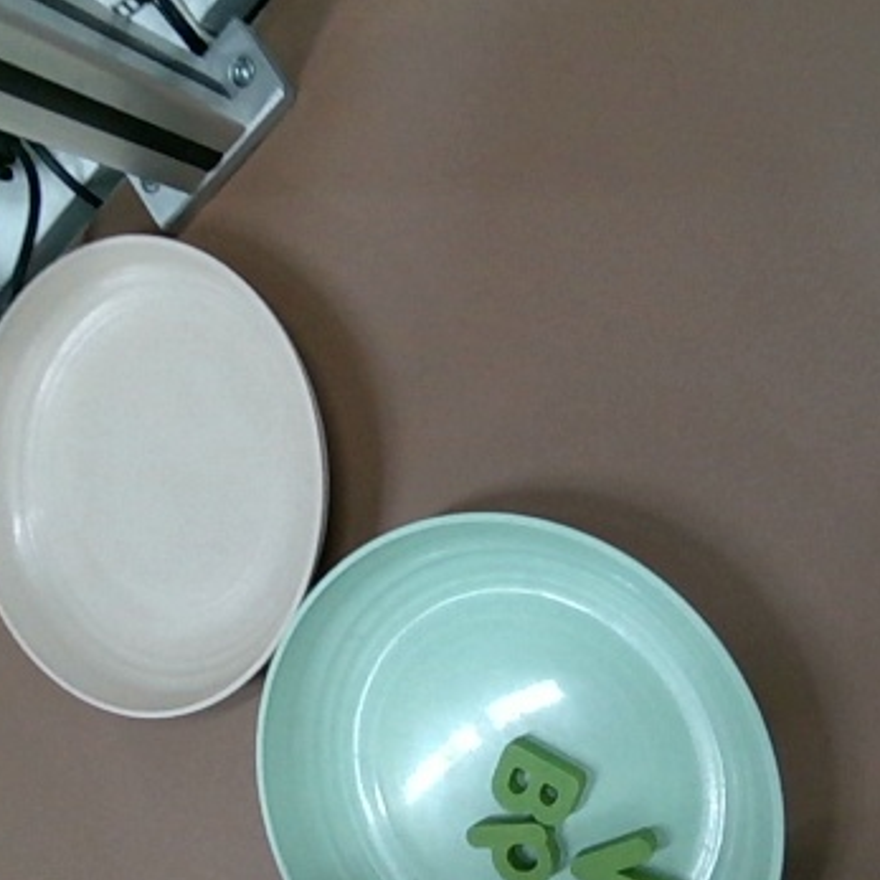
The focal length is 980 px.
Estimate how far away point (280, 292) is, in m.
0.393
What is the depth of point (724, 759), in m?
0.322
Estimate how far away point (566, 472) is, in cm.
34.7
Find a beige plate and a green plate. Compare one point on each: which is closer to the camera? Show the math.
Beige plate: pixel (140, 470), depth ≈ 42.9 cm
Green plate: pixel (401, 685), depth ≈ 37.7 cm
Depths: 37.7 < 42.9
Closer: green plate
